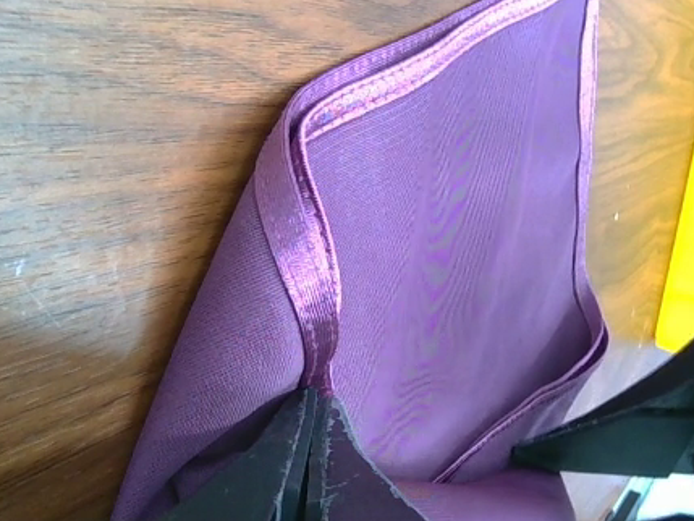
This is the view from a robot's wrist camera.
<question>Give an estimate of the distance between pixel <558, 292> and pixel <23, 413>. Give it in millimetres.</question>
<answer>247 mm.</answer>
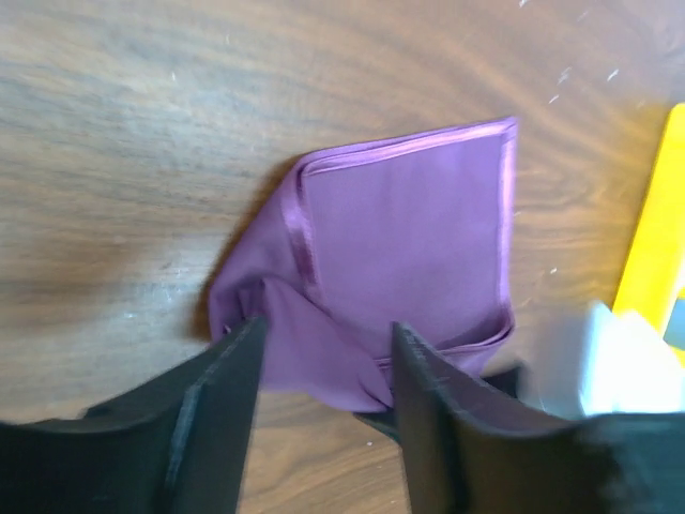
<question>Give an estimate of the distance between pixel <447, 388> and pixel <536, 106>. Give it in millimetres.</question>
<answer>314 mm.</answer>
